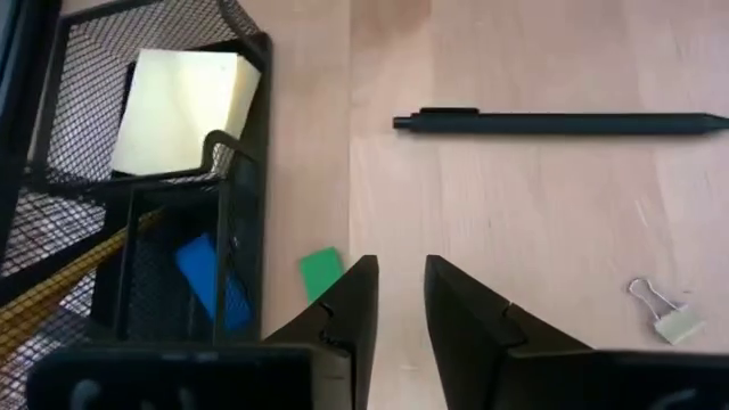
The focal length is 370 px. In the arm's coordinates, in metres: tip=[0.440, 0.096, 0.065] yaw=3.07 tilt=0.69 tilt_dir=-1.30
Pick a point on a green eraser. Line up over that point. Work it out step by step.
Green eraser: pixel (321, 273)
Spot straight below the gripper: (430, 291)
Gap right in the picture ≈ -0.055 m
Gap up in the picture ≈ 0.010 m
Picture right, in the arm's axes = (cos(yaw), sin(yaw)) = (cos(3.07), sin(3.07)) = (-0.997, 0.072)
Picture up, in the arm's axes = (-sin(yaw), cos(yaw)) = (-0.072, -0.997)
Move = gap right · picture right + gap up · picture up = -0.055 · (-0.997, 0.072) + 0.010 · (-0.072, -0.997) = (0.054, -0.014) m
Goal = tip + move = (0.440, 0.096) + (0.054, -0.014) = (0.494, 0.082) m
Distance to move = √(0.054² + (-0.014)²) = 0.056 m
Already lined up (within 0.02 m)? 0.056 ≥ 0.02, so no
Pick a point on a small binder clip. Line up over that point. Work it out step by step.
Small binder clip: pixel (660, 313)
Spot straight below the gripper: (430, 291)
Gap right in the picture ≈ 0.094 m
Gap up in the picture ≈ -0.011 m
Picture right, in the arm's axes = (cos(yaw), sin(yaw)) = (cos(3.07), sin(3.07)) = (-0.997, 0.072)
Picture up, in the arm's axes = (-sin(yaw), cos(yaw)) = (-0.072, -0.997)
Move = gap right · picture right + gap up · picture up = 0.094 · (-0.997, 0.072) + (-0.011) · (-0.072, -0.997) = (-0.093, 0.018) m
Goal = tip + move = (0.440, 0.096) + (-0.093, 0.018) = (0.347, 0.114) m
Distance to move = √((-0.093)² + 0.018²) = 0.095 m
Already lined up (within 0.02 m)? 0.095 ≥ 0.02, so no
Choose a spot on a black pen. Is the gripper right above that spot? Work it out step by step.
Black pen: pixel (559, 121)
Spot straight below the gripper: (430, 291)
Gap right in the picture ≈ 0.066 m
Gap up in the picture ≈ 0.077 m
Picture right, in the arm's axes = (cos(yaw), sin(yaw)) = (cos(3.07), sin(3.07)) = (-0.997, 0.072)
Picture up, in the arm's axes = (-sin(yaw), cos(yaw)) = (-0.072, -0.997)
Move = gap right · picture right + gap up · picture up = 0.066 · (-0.997, 0.072) + 0.077 · (-0.072, -0.997) = (-0.071, -0.072) m
Goal = tip + move = (0.440, 0.096) + (-0.071, -0.072) = (0.369, 0.024) m
Distance to move = √((-0.071)² + (-0.072)²) = 0.101 m
Lined up (within 0.02 m)? 0.101 ≥ 0.02, so no
